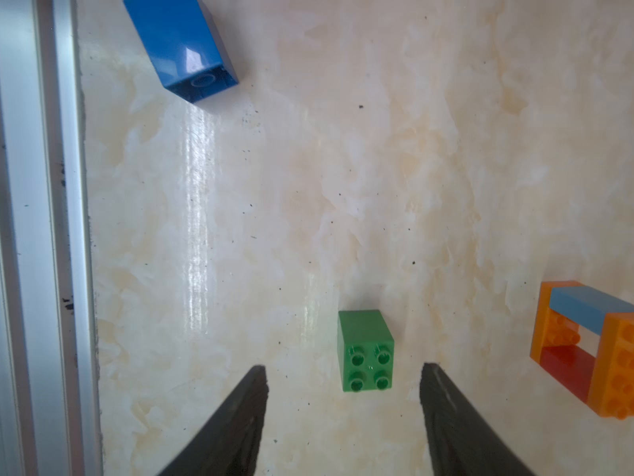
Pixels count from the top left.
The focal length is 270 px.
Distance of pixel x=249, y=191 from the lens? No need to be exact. About 18cm.
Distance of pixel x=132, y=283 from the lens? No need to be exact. About 19cm.
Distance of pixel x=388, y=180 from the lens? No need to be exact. About 18cm.
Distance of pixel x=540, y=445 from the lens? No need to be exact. About 24cm.
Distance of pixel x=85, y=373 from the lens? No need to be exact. About 20cm.
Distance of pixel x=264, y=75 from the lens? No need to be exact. About 16cm.
